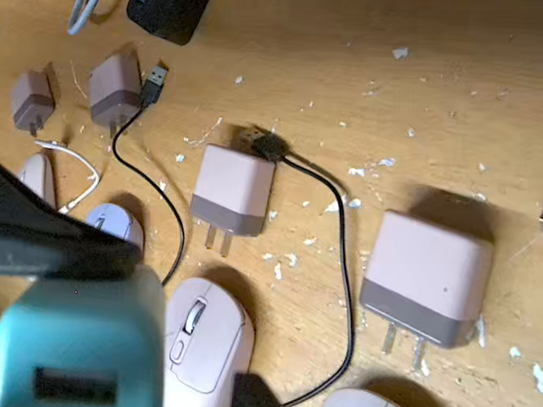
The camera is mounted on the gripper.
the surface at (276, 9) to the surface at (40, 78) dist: 27 cm
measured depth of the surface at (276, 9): 35 cm
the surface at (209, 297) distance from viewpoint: 34 cm
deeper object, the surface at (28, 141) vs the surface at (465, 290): the surface at (28, 141)
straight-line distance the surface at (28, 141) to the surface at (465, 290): 42 cm
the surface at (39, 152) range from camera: 49 cm
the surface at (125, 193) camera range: 42 cm
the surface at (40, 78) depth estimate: 49 cm
